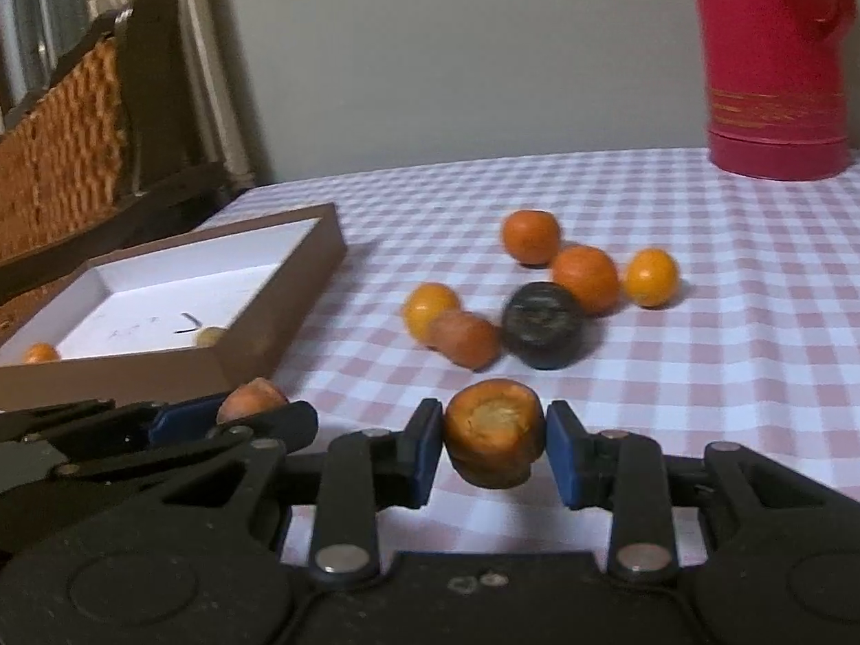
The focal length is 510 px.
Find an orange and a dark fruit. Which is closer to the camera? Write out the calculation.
Orange: at (585, 272), depth ≈ 26.4 cm
Dark fruit: at (543, 322), depth ≈ 23.9 cm
Comparison: 23.9 < 26.4
Answer: dark fruit
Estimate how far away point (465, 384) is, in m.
0.244
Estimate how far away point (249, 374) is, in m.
0.252
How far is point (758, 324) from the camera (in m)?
0.236
